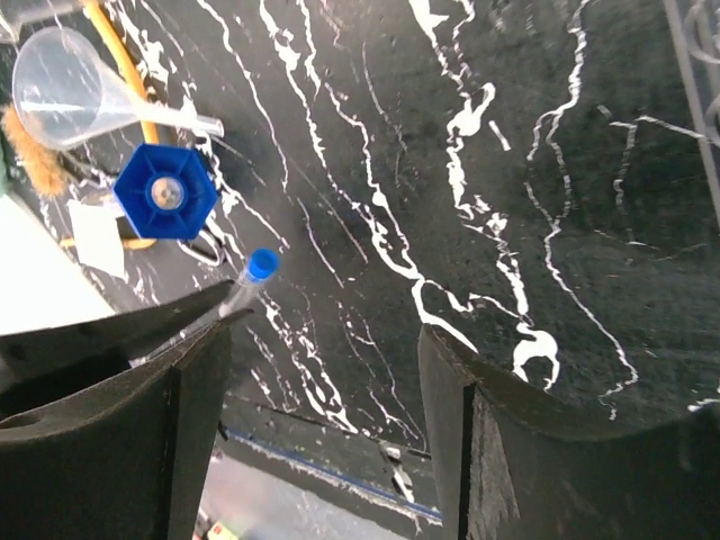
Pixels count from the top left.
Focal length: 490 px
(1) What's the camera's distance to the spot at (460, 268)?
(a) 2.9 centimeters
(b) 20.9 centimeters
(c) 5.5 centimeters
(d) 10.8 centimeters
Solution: b
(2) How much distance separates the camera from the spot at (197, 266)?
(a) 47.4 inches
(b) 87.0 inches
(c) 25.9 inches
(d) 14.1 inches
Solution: d
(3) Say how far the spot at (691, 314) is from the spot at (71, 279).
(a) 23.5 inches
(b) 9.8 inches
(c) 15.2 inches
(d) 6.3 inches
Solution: a
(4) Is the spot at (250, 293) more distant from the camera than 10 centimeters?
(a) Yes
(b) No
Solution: a
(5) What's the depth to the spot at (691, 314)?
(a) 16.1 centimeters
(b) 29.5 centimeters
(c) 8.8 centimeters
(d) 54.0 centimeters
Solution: a
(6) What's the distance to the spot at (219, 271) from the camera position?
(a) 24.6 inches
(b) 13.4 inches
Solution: b
